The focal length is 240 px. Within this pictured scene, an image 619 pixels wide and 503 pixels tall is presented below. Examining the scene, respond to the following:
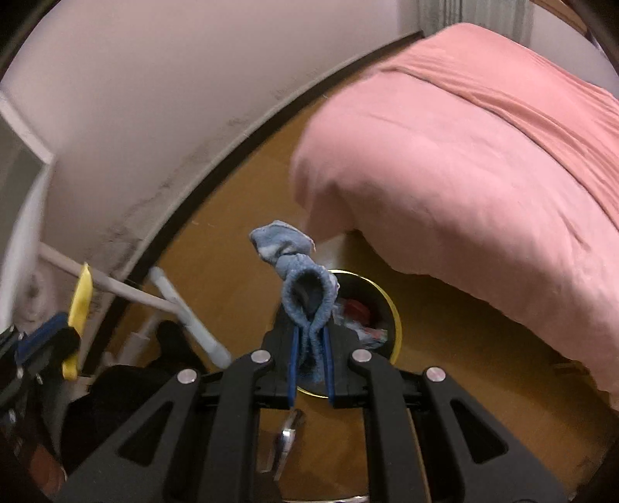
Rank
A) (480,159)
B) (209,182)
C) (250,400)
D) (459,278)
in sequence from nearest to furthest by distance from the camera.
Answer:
(250,400) → (480,159) → (459,278) → (209,182)

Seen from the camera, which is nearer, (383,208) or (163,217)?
(383,208)

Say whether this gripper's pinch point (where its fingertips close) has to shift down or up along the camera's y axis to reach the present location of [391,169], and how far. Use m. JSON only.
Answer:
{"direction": "up", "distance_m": 0.153}

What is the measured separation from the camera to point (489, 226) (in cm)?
25.0

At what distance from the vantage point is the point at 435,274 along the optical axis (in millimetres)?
396

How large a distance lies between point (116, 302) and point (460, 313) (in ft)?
4.15

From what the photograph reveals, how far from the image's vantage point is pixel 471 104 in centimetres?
37.2

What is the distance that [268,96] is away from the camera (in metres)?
0.89

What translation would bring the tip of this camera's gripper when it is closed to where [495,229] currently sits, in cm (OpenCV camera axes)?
(24.5, -6.9, 11.7)

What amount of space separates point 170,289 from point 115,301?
29.8cm

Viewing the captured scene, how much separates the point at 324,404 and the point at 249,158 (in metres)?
1.00

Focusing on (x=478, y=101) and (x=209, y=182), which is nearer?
(x=478, y=101)

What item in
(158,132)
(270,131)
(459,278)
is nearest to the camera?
(459,278)

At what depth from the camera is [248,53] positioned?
0.66m

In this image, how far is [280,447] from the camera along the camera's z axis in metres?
0.44

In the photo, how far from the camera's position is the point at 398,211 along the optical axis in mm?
314

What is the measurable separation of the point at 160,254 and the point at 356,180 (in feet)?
2.90

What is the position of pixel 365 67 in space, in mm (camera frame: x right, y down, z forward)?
(371, -1262, 1221)

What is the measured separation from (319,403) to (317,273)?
0.61 metres

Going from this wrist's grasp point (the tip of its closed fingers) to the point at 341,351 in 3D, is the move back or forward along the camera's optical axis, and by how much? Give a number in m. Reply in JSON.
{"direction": "back", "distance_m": 0.044}

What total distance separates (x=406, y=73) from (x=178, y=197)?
2.929ft

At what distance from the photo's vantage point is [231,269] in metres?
0.78

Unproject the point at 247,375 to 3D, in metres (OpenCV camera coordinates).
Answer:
(-0.020, 0.039, 0.067)

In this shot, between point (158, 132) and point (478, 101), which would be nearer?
point (478, 101)

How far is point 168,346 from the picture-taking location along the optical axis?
2.042ft

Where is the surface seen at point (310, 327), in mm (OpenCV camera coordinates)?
(0, 32, 101)

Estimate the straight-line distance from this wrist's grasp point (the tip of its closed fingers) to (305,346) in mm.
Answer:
29
